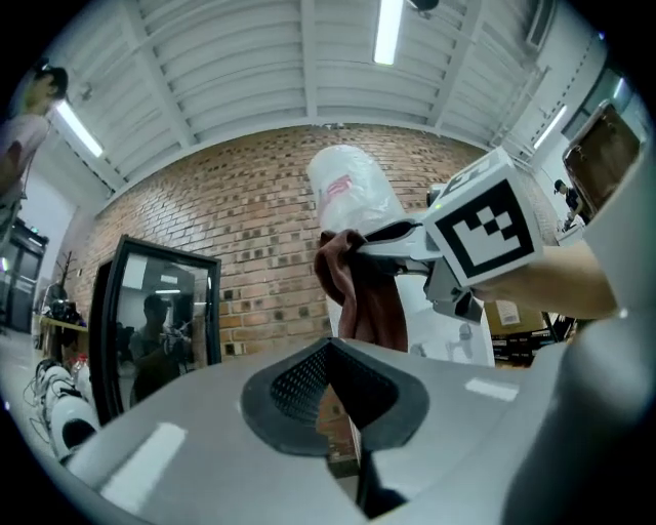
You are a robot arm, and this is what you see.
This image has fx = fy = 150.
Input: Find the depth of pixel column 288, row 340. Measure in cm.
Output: Approximately 56.8 cm
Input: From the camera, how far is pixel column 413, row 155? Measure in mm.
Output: Approximately 1083 mm
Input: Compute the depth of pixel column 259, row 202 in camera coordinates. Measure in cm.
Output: Approximately 81.9 cm
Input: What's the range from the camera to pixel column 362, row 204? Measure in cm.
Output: Approximately 34.6 cm
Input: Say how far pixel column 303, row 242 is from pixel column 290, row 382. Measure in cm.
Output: Approximately 68.9 cm
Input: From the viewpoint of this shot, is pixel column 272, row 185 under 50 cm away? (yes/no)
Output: No
